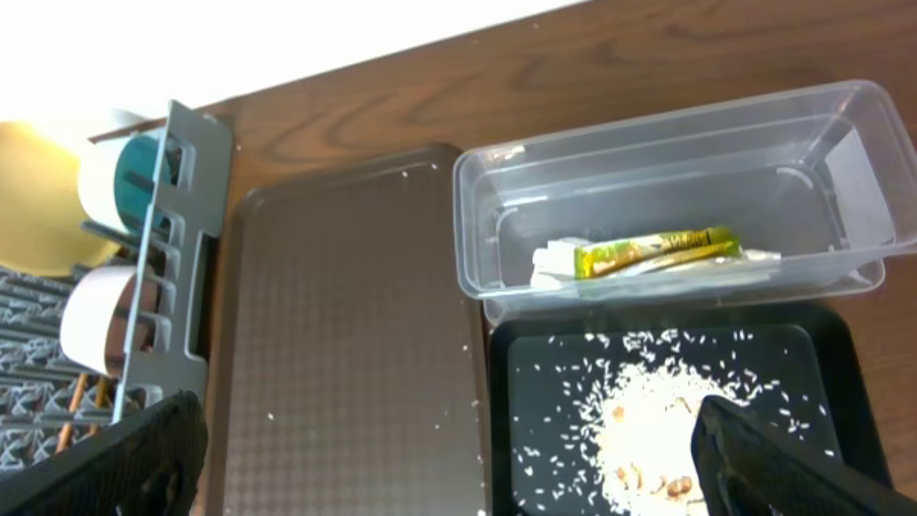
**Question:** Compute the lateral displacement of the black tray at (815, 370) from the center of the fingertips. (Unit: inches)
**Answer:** 11.4 inches right

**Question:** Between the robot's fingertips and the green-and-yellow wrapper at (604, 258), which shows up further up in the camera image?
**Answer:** The green-and-yellow wrapper at (604, 258)

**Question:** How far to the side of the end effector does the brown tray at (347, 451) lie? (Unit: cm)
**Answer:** 9.4 centimeters left

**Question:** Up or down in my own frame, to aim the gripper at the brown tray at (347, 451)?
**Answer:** Down

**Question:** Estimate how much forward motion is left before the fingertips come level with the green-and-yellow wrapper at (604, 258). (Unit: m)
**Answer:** 0.316 meters

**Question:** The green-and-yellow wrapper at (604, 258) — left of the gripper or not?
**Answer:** No

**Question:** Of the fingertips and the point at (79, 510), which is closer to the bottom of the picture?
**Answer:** The point at (79, 510)

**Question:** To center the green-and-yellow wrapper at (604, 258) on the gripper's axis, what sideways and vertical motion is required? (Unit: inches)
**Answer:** 5.4 inches right, then 4.2 inches down

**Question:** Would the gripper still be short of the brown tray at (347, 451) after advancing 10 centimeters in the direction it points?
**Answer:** Yes

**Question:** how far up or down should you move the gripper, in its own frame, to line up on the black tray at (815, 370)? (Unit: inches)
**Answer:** 6.7 inches down

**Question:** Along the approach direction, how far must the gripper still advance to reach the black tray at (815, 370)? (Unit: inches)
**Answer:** 9.5 inches

